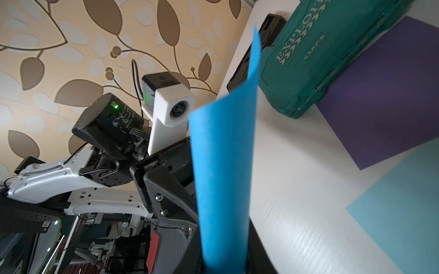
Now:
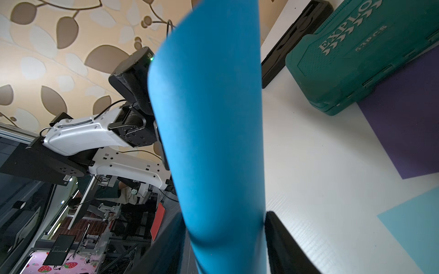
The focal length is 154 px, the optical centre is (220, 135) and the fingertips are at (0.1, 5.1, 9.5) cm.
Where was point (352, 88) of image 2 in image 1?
[307, 92]
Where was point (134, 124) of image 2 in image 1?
[106, 167]
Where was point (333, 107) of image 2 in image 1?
[295, 111]
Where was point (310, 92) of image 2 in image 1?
[274, 100]
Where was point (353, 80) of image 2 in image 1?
[306, 85]
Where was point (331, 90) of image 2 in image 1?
[290, 96]
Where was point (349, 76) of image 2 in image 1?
[302, 82]
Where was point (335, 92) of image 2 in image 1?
[293, 98]
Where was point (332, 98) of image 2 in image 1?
[292, 103]
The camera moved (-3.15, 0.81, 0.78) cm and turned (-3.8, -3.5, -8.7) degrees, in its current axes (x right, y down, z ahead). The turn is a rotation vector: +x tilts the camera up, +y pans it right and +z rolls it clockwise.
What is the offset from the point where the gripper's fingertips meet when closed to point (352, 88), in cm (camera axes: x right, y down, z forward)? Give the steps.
Same point in image 1: (307, 92)
Lens distortion: small
Corrected for the turn = (307, 92) rotated by (3.8, 3.5, 8.7) degrees = (328, 94)
Shift in x = 328 - 352 = -24 px
Pixels from centre = 328 - 220 = 108 px
Depth = (focal length * move right - pixels from centre * move ahead) / shift = (154 * (-3.15) - 108 * 0.78) / (-24) = (-485.1 - 84.24) / (-24) = -569.34 / (-24) = 23.7 cm
Right of the camera ~ 20.3 cm
Down from the camera ~ -6.8 cm
Offset = (right, down, depth) - fingertips = (20.3, -6.8, 23.7) - (0.1, 5.1, 9.5) = (20.2, -11.9, 14.2) cm
Between the fingers? no
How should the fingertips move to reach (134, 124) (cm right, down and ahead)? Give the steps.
Same point in image 1: (106, 167)
Lens distortion: small
Corrected for the turn = (106, 167) rotated by (3.8, 3.5, 8.7) degrees = (118, 139)
Shift in x = 118 - 134 = -16 px
Pixels from centre = 118 - 220 = -102 px
Depth = (focal length * move right - pixels from centre * move ahead) / shift = (154 * (-3.15) - (-102) * 0.78) / (-16) = (-485.1 - (-79.56)) / (-16) = -405.54 / (-16) = 25.3 cm
Right of the camera ~ -14.3 cm
Down from the camera ~ -1.7 cm
Offset = (right, down, depth) - fingertips = (-14.3, -1.7, 25.3) - (0.1, 5.1, 9.5) = (-14.4, -6.8, 15.8) cm
Between the fingers? no
